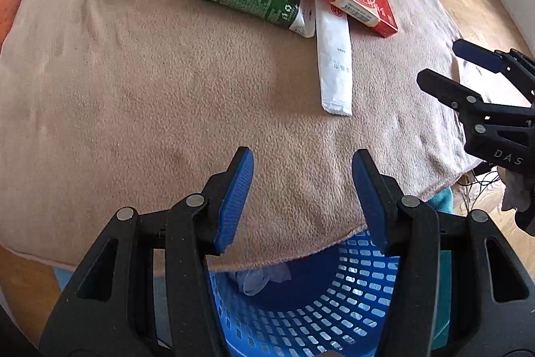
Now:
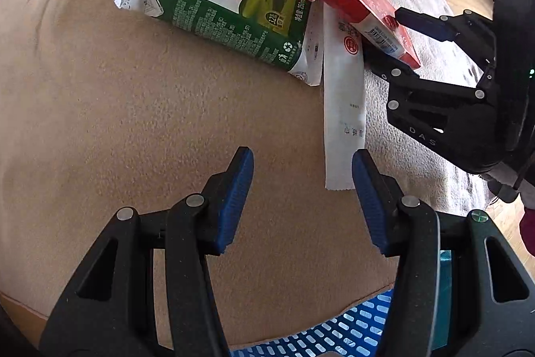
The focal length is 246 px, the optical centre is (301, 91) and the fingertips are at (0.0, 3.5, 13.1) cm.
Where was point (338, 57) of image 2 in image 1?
[327, 19]
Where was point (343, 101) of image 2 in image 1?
[333, 47]
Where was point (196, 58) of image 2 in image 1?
[220, 19]
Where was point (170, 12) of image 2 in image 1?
out of view
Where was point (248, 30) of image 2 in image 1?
out of view
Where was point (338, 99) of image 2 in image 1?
[328, 46]
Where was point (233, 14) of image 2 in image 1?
out of view
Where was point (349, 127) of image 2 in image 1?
[338, 64]
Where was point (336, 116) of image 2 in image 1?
[327, 57]
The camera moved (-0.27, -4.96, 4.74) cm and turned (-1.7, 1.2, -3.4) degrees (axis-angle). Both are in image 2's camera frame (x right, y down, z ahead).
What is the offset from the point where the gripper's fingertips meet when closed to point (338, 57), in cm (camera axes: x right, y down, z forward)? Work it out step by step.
Match in image 1: (327, 19)
Lens distortion: too large to triangulate
Estimated depth ≈ 16.4 cm
Right of the camera = (x - centre x) · depth / focal length = (338 - 301) · 16.4 / 246 = 2.5 cm
Down from the camera = (y - centre y) · depth / focal length = (57 - 91) · 16.4 / 246 = -2.3 cm
Offset = (right, down, depth) - fingertips = (2.5, -2.3, 16.4) - (0.0, 3.5, 13.1) = (2.5, -5.8, 3.3) cm
Is that point where the fingertips would close? no
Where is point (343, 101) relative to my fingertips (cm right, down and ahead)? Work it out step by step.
Match in image 1: (333, 47)
Lens distortion: small
With the camera's turn undone = (333, 47) rotated by (1.7, -1.2, 3.4) degrees = (331, 41)
Parallax in y = 41 - 101 = -60 px
Pixels from centre = 41 - 91 = -50 px
Depth = (focal length · move down - pixels from centre · move ahead) / parallax = (246 · (-4.96) - (-50) · 4.74) / (-60) = (-1220.16 - (-237)) / (-60) = -983.16 / (-60) = 16.4 cm
Right of the camera = (x - centre x) · depth / focal length = (343 - 301) · 16.4 / 246 = 2.8 cm
Down from the camera = (y - centre y) · depth / focal length = (101 - 91) · 16.4 / 246 = 0.7 cm
Offset = (right, down, depth) - fingertips = (2.8, 0.7, 16.4) - (0.0, 3.5, 13.1) = (2.8, -2.8, 3.3) cm
Is that point where the fingertips would close? no
